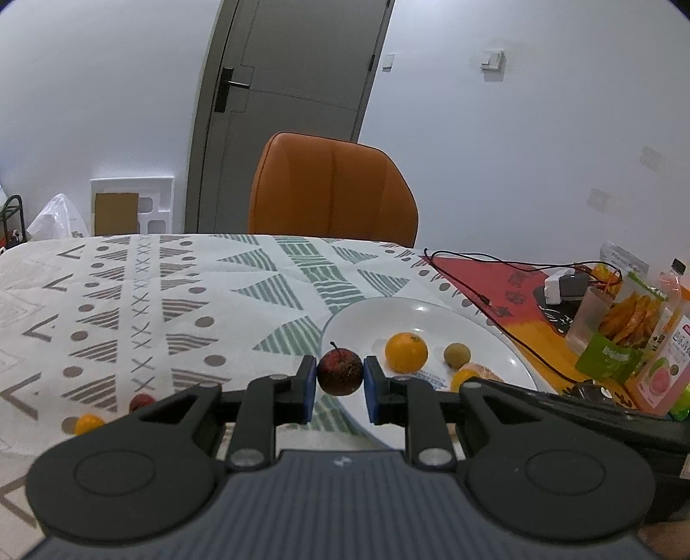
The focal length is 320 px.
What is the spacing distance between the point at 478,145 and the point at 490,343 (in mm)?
924

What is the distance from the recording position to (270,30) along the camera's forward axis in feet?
3.821

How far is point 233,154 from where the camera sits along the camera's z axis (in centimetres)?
144.9

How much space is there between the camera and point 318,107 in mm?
1493

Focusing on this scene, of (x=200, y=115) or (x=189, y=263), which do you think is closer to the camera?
(x=189, y=263)

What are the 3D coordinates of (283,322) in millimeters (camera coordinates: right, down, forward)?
(-56, 34, 306)

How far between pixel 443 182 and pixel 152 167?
134.0 centimetres

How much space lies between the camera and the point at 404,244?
855 mm

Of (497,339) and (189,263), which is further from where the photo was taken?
(189,263)

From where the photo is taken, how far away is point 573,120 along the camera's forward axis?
63.3 centimetres

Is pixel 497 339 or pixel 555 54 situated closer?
pixel 497 339

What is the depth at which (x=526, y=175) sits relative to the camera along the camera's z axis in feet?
2.682

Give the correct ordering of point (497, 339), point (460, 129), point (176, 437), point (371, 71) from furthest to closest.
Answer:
point (371, 71)
point (460, 129)
point (497, 339)
point (176, 437)

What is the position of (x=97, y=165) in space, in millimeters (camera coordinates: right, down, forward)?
(-1197, -599, 1142)

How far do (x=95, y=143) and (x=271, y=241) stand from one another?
1.388 m

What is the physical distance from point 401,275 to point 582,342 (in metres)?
0.318

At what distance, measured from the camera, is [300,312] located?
334mm

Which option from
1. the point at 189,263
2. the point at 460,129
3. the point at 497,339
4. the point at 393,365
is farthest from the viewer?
the point at 460,129

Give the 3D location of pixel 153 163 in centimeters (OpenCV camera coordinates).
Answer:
(-92.3, -60.6, 128.9)

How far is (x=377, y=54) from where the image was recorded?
1.429m

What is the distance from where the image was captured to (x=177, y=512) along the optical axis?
0.040m

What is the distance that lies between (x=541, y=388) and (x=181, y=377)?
353mm

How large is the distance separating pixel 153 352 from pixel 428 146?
1.265 m
